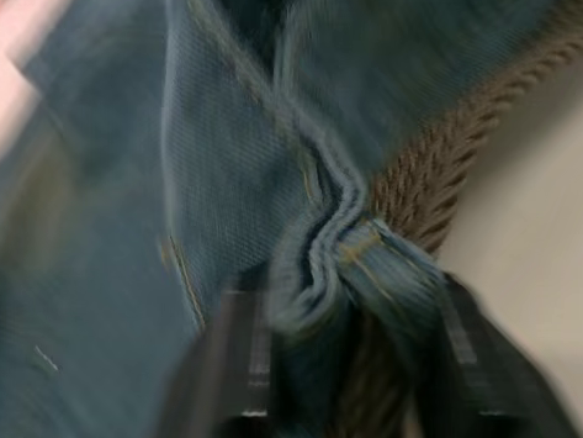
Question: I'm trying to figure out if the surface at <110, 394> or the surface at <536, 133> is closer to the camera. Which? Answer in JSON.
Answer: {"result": "surface at <536, 133>"}

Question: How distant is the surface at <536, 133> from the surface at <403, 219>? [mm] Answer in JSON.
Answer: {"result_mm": 62}

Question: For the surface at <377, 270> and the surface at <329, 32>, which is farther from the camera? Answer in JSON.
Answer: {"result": "surface at <329, 32>"}

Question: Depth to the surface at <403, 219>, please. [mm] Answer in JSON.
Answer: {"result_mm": 92}

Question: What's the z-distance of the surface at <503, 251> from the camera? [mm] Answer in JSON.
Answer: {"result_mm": 121}

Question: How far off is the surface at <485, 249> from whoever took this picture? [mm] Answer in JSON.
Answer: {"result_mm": 123}

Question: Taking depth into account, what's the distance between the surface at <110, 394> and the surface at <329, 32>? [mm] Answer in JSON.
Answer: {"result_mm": 140}

